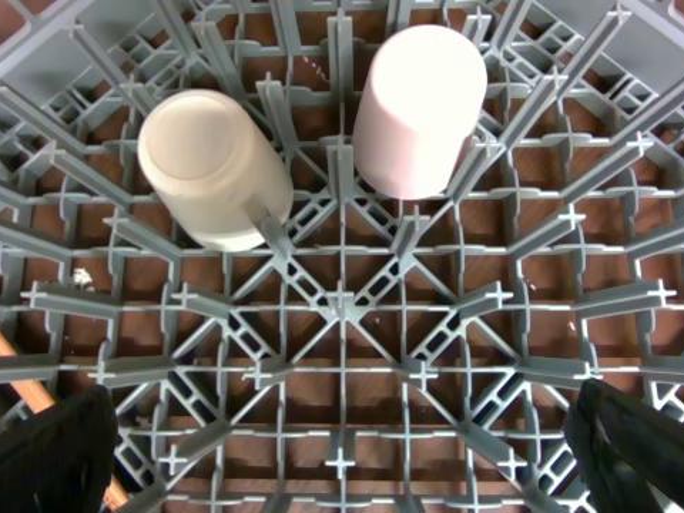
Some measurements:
pink cup pixel = (418, 106)
camera depth of the grey rack near (339, 305) = 0.287 m
white cup pixel = (214, 170)
